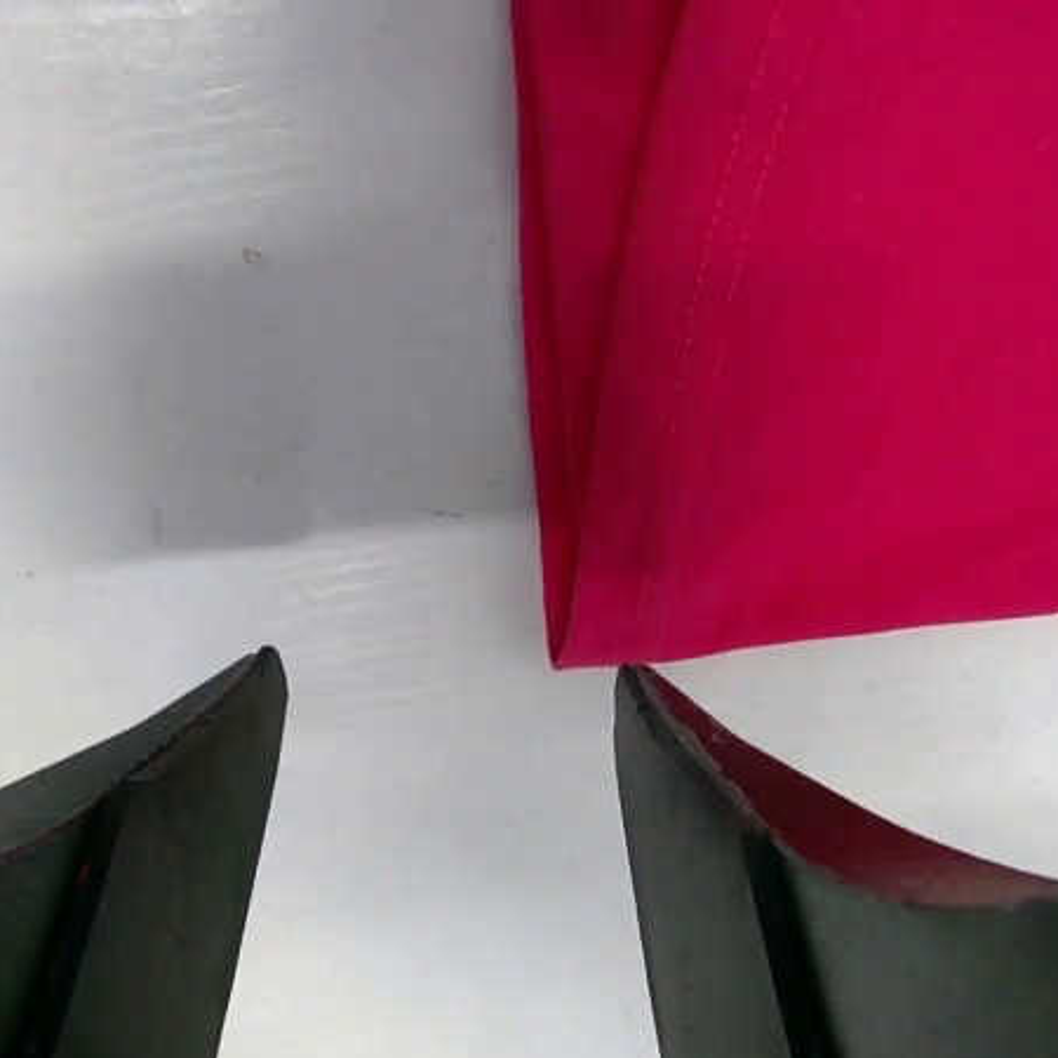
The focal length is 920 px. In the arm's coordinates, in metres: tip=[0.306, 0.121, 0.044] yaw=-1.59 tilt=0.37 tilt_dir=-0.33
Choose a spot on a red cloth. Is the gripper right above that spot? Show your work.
Red cloth: pixel (880, 269)
Where the gripper would land: (433, 565)
Offset right in the picture ≈ 0.077 m
Offset up in the picture ≈ 0.056 m
Picture right, in the arm's axes = (cos(yaw), sin(yaw)) = (cos(-1.59), sin(-1.59)) = (-0.019, -1.000)
Picture up, in the arm's axes = (-sin(yaw), cos(yaw)) = (1.000, -0.019)
Move = offset right * picture right + offset up * picture up = 0.077 * (-0.019, -1.000) + 0.056 * (1.000, -0.019) = (0.055, -0.078) m
New position = tip + move = (0.306, 0.121) + (0.055, -0.078) = (0.361, 0.043) m
Length of the move = sqrt(0.055^2 + (-0.078)^2) = 0.095 m
Lined up (within 0.02 m)? 0.095 >= 0.02, so no
